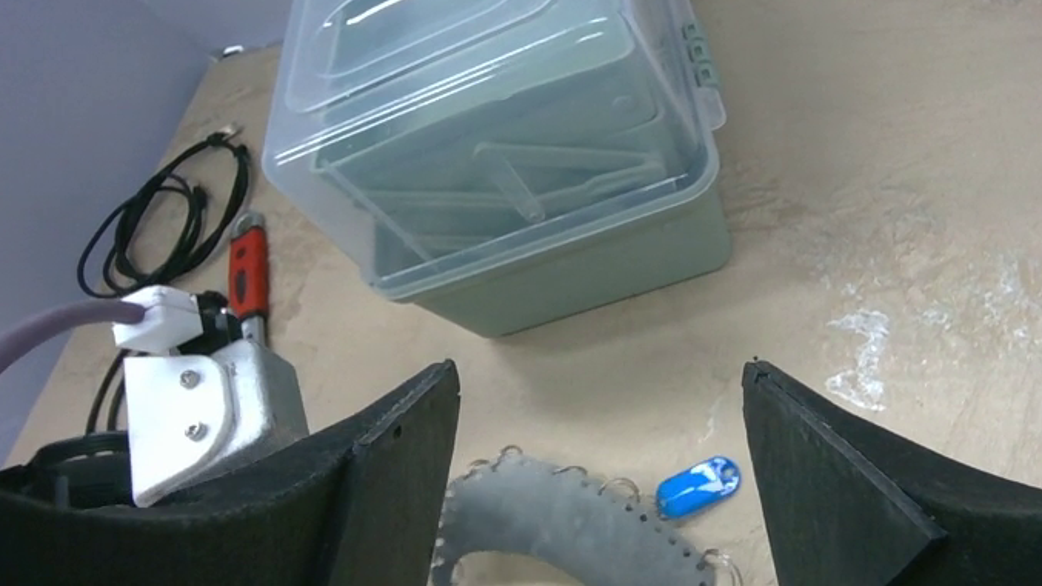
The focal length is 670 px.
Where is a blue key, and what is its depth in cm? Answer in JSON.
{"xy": [694, 489], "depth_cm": 36.5}
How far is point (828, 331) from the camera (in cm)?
39.2
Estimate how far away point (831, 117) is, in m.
0.464
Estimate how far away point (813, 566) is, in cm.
10.0
